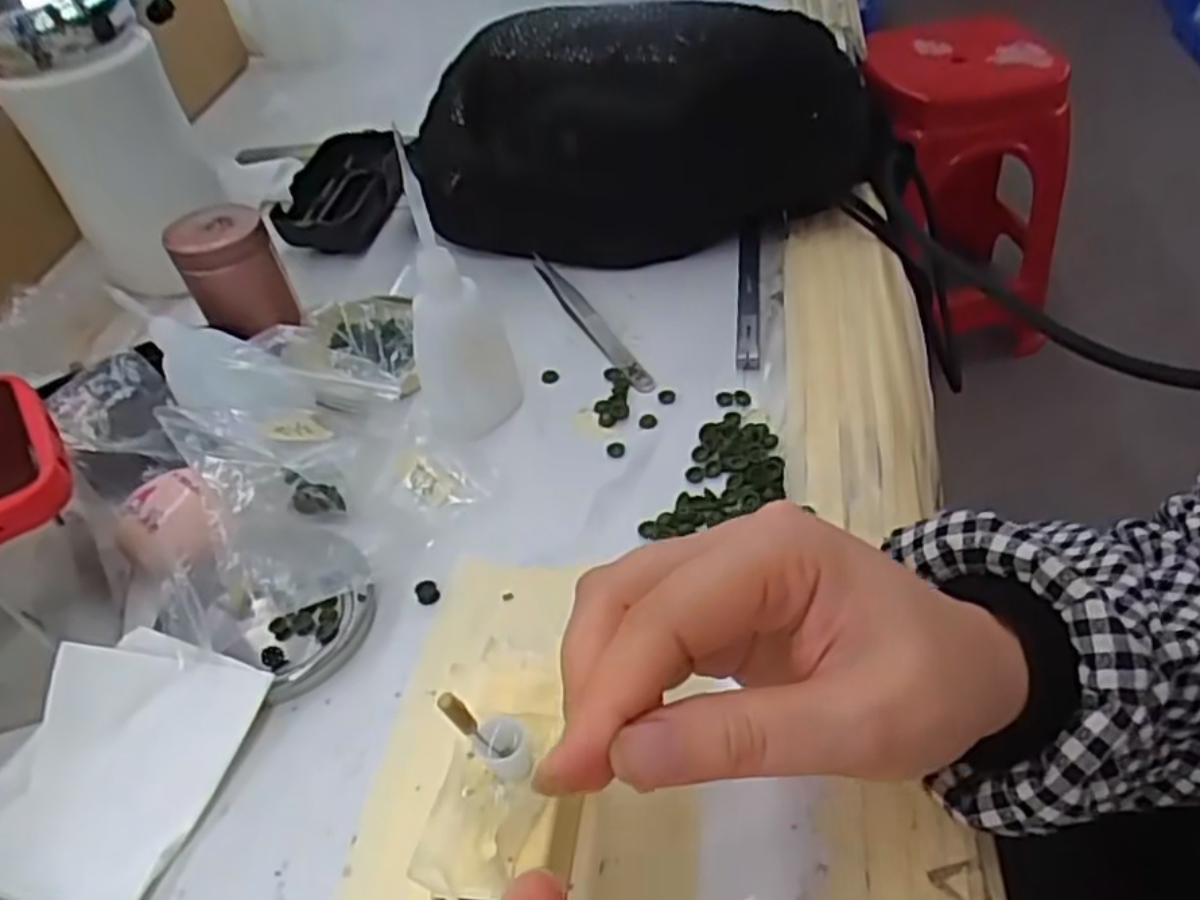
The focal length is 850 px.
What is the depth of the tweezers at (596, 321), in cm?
43.5
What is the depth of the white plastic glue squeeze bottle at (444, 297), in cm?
35.2
